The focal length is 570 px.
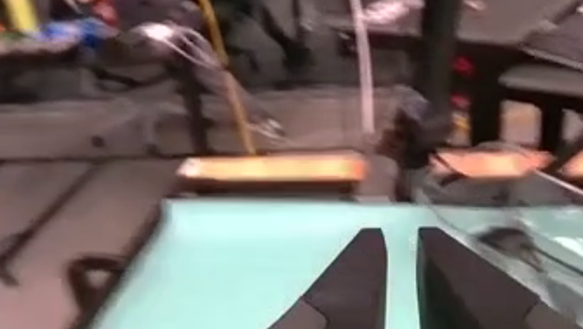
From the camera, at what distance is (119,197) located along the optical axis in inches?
110.21

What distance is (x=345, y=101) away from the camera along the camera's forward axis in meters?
3.52

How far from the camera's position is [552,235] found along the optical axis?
27.30 inches

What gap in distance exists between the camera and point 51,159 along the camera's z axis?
330.0 cm

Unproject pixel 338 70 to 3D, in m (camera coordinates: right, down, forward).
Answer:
(0.334, -0.653, 3.880)

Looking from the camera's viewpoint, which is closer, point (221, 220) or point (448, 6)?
point (448, 6)

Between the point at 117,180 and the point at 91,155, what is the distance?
0.41 meters

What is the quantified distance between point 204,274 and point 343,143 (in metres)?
2.33

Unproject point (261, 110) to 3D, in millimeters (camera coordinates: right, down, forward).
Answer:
(-173, -338, 3533)

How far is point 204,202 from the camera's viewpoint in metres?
0.84

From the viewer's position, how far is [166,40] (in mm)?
2205

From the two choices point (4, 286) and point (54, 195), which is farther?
point (54, 195)

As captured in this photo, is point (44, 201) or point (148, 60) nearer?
point (148, 60)

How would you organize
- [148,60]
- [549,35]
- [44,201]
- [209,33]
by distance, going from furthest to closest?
1. [44,201]
2. [209,33]
3. [148,60]
4. [549,35]

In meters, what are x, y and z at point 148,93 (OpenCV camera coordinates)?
(-0.800, -0.408, 3.280)

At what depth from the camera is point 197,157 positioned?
2.66 metres

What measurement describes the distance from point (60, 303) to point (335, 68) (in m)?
2.40

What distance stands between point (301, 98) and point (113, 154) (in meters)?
1.19

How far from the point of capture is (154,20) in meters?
2.40

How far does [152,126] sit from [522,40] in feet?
9.07

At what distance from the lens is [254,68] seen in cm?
408.6

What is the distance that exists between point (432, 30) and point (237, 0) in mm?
3415

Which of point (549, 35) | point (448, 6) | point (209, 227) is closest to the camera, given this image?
point (448, 6)
